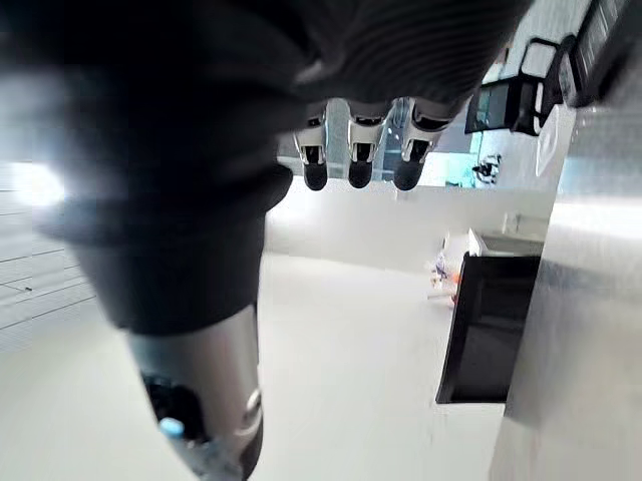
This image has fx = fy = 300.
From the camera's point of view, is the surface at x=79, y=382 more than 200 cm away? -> No
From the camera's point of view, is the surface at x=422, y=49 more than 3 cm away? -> Yes
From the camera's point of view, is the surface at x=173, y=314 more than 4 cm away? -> Yes
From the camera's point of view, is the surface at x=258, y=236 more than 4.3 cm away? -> Yes
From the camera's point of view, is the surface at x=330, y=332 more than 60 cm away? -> Yes
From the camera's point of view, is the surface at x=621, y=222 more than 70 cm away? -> No
